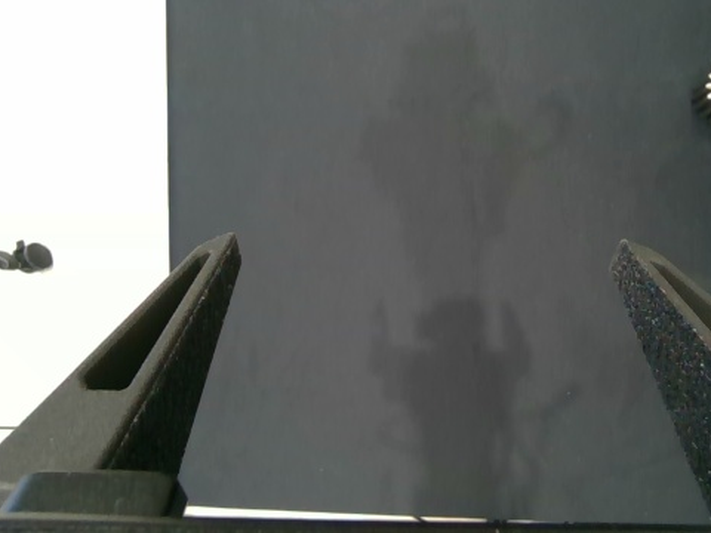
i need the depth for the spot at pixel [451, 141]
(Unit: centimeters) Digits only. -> 41.4
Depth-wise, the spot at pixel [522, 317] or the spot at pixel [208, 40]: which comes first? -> spot at pixel [522, 317]
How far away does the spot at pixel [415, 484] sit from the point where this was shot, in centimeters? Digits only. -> 41.0
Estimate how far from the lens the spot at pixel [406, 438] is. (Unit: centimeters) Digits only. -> 41.4
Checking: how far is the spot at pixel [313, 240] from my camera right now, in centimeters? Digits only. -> 43.7
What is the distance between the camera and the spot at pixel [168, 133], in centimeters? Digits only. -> 47.0
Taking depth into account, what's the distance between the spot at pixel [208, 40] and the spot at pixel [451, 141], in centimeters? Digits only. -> 25.2
